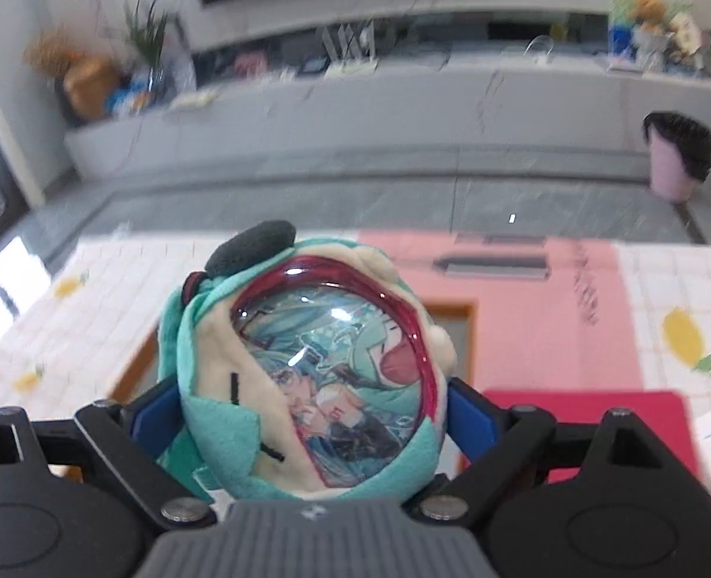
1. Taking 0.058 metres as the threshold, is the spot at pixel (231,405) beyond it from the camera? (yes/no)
Yes.
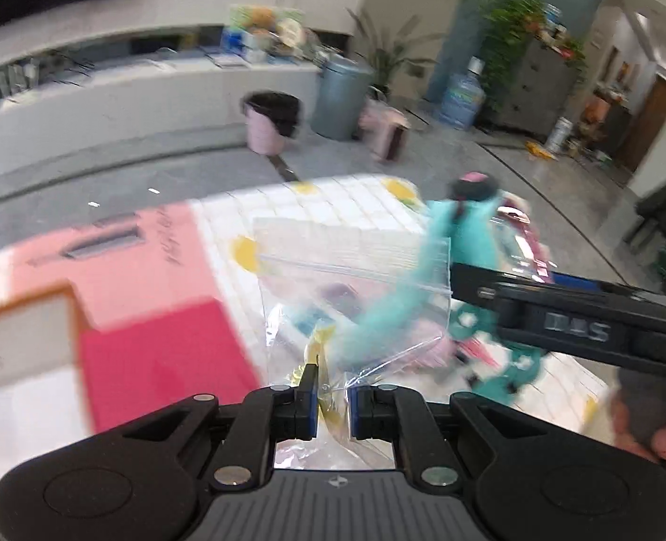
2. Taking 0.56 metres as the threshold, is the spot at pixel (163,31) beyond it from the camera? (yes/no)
Yes.
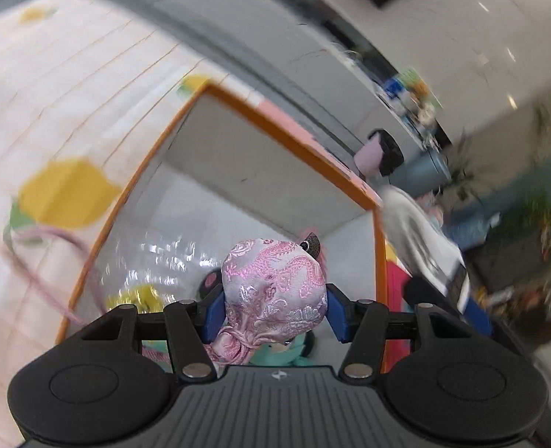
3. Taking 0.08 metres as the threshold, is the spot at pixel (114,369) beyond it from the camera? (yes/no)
No.
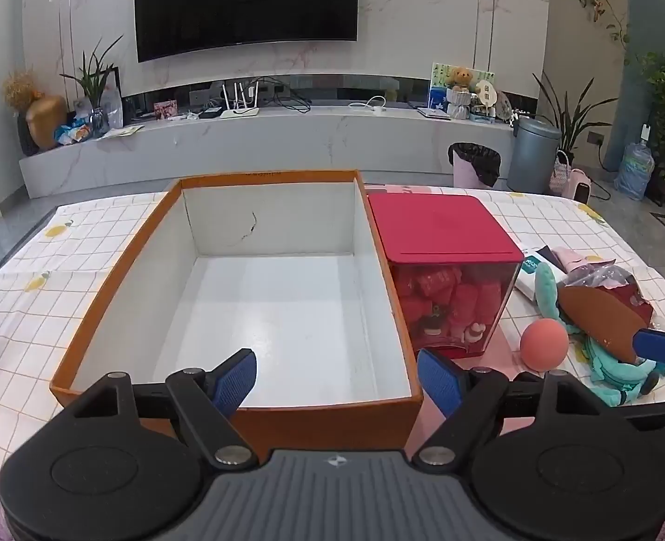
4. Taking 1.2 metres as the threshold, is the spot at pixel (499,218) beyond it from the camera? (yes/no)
No.
